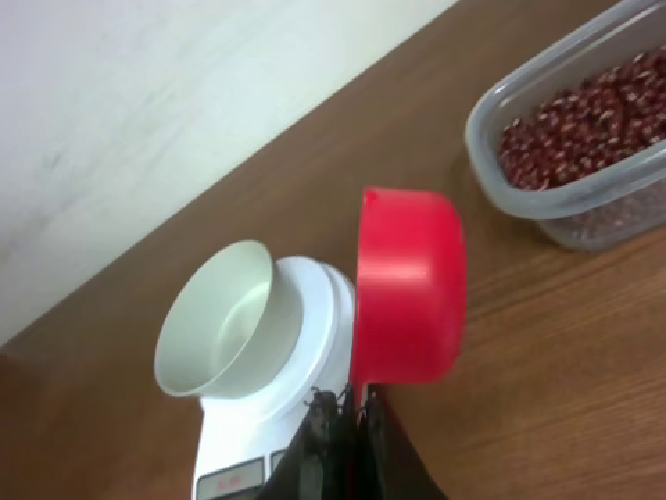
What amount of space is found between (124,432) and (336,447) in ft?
1.617

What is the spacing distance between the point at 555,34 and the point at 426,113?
13.2cm

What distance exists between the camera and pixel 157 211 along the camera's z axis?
742mm

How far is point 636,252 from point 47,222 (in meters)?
0.807

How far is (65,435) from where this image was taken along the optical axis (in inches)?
22.28

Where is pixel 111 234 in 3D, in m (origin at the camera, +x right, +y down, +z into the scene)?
(-0.368, -0.027, 0.771)

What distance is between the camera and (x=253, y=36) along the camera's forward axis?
1.817 feet

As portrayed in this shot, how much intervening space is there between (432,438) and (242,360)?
0.408ft

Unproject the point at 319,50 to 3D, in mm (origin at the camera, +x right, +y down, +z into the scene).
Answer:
(-16, -252, 569)

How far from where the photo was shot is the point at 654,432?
0.195 meters

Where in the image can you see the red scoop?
(407,284)

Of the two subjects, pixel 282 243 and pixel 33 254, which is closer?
pixel 282 243

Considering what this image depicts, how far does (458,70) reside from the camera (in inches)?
17.80

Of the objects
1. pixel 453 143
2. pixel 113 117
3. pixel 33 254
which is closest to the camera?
pixel 453 143

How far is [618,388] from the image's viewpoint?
0.699ft

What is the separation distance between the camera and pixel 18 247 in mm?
782

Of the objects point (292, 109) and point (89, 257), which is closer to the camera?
point (292, 109)

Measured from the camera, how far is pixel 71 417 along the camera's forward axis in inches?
22.87
